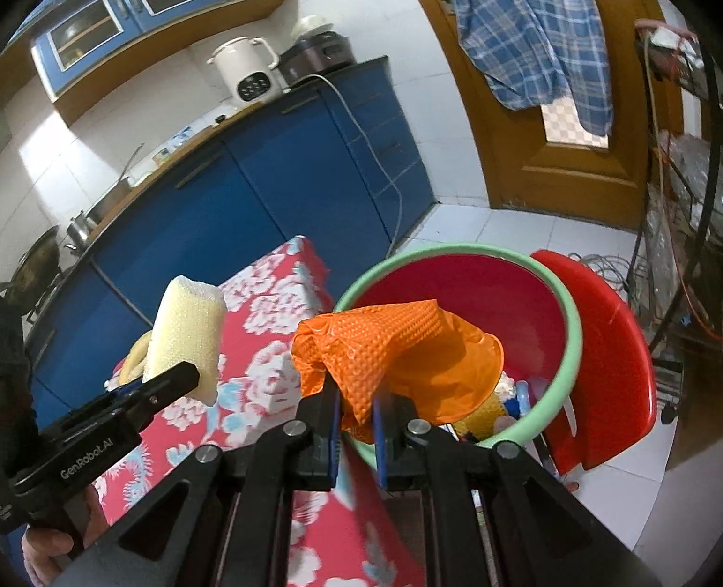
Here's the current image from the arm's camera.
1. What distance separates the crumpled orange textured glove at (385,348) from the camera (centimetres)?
approximately 10.9 cm
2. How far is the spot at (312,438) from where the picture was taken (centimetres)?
approximately 7.7 cm
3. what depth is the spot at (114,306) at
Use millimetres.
approximately 532 mm
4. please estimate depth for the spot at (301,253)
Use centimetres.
approximately 44.2 cm
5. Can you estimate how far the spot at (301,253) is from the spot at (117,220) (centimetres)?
approximately 51.3 cm
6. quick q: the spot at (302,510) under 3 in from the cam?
no
